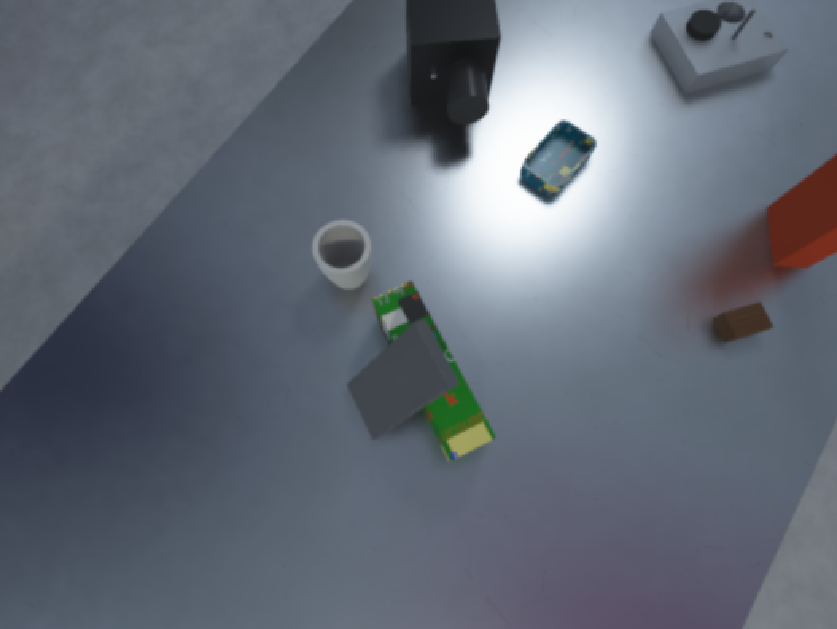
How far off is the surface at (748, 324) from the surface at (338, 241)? 350 mm
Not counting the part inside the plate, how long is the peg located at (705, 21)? 9 mm
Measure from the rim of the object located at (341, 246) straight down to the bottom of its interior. 50 mm
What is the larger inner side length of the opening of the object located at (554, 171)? 63 mm
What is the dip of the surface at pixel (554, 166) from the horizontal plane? 0°
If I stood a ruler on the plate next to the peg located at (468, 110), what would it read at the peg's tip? 41 mm
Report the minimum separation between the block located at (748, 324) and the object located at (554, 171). 174 mm
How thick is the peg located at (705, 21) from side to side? 30 mm
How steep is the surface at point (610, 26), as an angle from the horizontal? 0°
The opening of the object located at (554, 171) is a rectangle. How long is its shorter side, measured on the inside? 39 mm
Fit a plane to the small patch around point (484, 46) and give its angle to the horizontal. 88°
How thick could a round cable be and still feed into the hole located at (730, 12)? 28 mm
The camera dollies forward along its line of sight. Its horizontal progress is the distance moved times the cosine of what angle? 72°
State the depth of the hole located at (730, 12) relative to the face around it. 16 mm
